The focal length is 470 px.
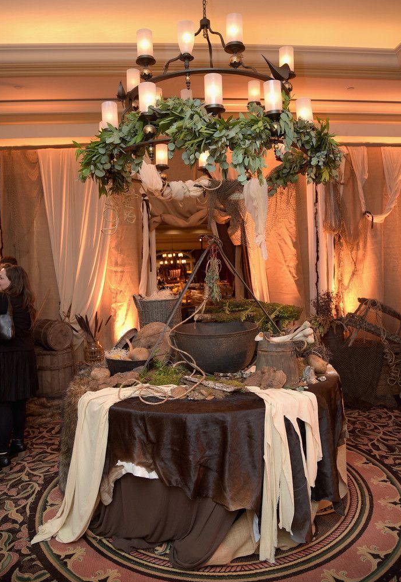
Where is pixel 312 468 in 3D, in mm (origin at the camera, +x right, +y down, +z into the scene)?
(664, 1051, 2797)

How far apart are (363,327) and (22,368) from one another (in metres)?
4.24

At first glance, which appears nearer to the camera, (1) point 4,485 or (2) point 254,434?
(2) point 254,434

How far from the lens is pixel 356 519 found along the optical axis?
3162mm

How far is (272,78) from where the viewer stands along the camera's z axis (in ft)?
10.2

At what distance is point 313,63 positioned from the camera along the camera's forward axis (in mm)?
5503

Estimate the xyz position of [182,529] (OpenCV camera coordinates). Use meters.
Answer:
(-0.11, 1.45, 2.87)

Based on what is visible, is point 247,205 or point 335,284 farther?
point 335,284

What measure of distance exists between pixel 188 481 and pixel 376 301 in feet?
15.3

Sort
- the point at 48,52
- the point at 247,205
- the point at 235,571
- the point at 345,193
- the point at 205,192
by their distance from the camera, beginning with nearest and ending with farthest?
the point at 235,571 → the point at 247,205 → the point at 205,192 → the point at 48,52 → the point at 345,193

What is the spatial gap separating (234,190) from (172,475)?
2117 mm

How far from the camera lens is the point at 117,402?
116 inches

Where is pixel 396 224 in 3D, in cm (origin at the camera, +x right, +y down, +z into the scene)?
(313, -106, 754)

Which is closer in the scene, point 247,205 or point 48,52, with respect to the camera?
point 247,205

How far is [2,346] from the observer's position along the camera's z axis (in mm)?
4411

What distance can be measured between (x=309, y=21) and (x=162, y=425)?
4.66 meters

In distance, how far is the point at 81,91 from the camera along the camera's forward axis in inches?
233

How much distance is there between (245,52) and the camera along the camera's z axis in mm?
5379

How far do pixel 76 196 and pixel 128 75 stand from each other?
337 centimetres

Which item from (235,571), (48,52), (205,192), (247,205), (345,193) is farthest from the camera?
(345,193)

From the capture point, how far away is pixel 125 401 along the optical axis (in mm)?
2967

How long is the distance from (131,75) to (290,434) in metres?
2.77

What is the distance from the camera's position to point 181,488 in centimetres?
277
